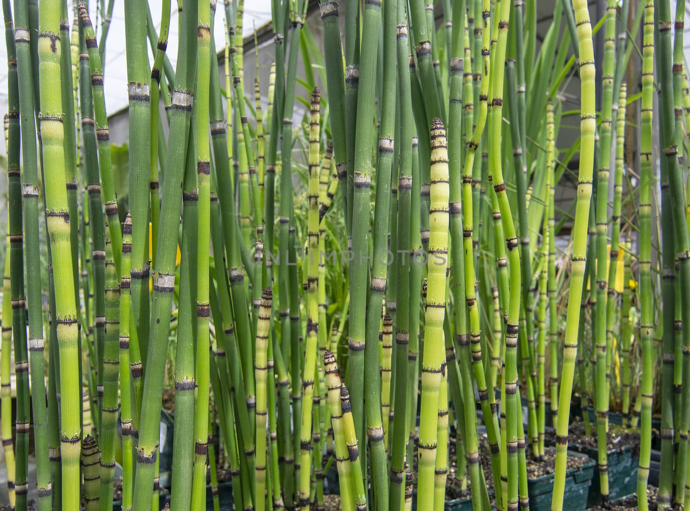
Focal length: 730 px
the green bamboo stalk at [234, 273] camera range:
26 in
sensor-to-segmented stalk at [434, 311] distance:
20 in
